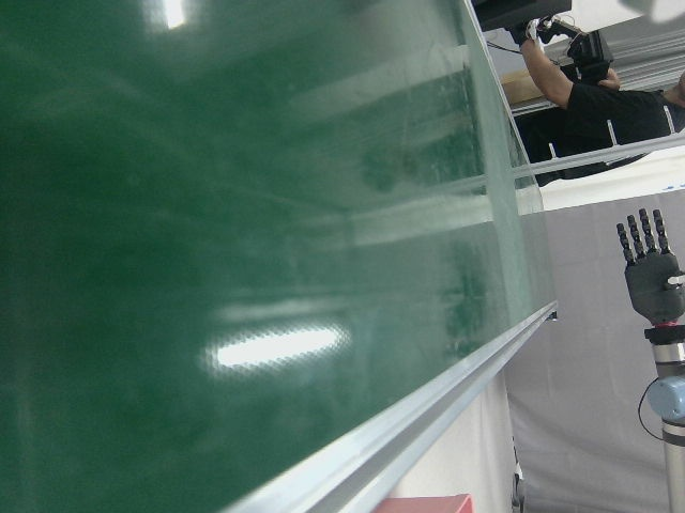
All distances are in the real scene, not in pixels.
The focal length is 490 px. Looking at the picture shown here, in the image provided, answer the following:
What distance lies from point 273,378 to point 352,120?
0.07m

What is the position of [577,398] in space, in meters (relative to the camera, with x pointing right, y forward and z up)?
(0.691, 1.459, -0.420)

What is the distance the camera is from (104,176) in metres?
0.06

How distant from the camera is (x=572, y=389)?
4.805 ft

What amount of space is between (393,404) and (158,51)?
0.312ft

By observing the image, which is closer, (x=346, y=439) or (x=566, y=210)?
(x=346, y=439)

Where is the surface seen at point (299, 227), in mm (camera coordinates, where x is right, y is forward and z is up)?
(-8, 92, 5)

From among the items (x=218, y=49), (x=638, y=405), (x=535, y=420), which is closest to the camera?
(x=218, y=49)

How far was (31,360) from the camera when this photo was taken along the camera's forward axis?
0.06m

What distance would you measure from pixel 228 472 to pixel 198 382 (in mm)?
14

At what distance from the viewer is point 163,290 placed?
0.06m

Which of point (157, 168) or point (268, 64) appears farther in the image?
point (268, 64)

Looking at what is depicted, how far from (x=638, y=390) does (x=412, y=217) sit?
1.52 meters

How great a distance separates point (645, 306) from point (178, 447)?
1252 mm

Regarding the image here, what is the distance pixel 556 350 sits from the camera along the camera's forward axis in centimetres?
148.3

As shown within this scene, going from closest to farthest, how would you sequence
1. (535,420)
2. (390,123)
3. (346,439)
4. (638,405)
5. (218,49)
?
1. (218,49)
2. (346,439)
3. (390,123)
4. (638,405)
5. (535,420)

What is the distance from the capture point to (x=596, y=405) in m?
1.44

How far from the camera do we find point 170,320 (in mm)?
63

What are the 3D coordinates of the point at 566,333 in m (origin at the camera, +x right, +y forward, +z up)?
(0.663, 1.468, -0.231)

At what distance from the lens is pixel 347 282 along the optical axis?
0.11 metres

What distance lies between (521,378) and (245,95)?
1608 millimetres

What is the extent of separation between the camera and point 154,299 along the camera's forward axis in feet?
0.20
